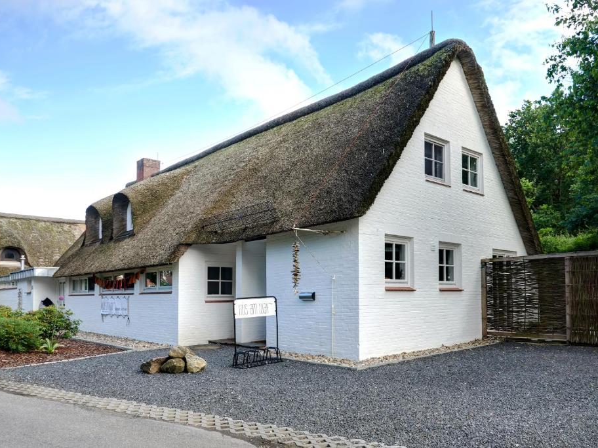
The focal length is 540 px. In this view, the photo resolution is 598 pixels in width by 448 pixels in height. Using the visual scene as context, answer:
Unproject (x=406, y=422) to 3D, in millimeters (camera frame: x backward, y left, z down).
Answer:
(-6208, -1239, 2290)

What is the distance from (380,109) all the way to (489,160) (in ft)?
14.6

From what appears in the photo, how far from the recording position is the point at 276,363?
35.4ft

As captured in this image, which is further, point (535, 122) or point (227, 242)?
point (535, 122)

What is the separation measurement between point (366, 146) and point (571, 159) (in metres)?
8.63

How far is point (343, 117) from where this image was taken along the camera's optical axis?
45.4ft

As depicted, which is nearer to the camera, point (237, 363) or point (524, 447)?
point (524, 447)

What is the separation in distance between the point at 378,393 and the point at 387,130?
599 cm

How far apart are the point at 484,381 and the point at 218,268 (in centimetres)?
867

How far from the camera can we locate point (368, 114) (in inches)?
507

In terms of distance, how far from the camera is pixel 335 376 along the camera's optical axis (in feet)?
30.3

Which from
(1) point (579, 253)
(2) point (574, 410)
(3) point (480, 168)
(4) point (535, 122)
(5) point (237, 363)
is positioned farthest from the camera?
(4) point (535, 122)

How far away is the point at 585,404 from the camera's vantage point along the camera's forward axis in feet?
22.9

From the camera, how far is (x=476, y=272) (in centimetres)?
1429

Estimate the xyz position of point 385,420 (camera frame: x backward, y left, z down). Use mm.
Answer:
(-6277, -1014, 2300)

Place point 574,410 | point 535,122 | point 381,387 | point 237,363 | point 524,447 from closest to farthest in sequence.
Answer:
point 524,447 < point 574,410 < point 381,387 < point 237,363 < point 535,122

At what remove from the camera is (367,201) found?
34.7 ft

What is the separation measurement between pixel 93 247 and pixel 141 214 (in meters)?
3.70

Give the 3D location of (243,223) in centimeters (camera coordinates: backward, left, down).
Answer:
(-1306, 134, -1)

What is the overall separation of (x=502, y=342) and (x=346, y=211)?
6.41 meters

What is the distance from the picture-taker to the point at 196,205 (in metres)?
15.6

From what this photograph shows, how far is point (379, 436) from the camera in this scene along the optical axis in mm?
5682

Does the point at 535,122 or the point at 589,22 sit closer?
the point at 589,22
